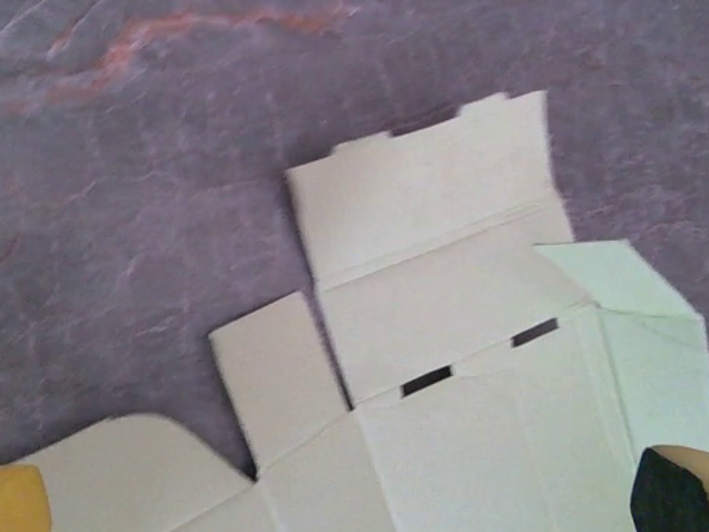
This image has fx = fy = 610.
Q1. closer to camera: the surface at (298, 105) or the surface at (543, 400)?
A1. surface at (298, 105)

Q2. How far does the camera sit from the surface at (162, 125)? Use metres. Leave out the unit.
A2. 0.179

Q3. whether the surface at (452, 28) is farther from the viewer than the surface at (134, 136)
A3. yep

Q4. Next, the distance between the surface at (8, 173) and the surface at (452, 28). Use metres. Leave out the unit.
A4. 0.163

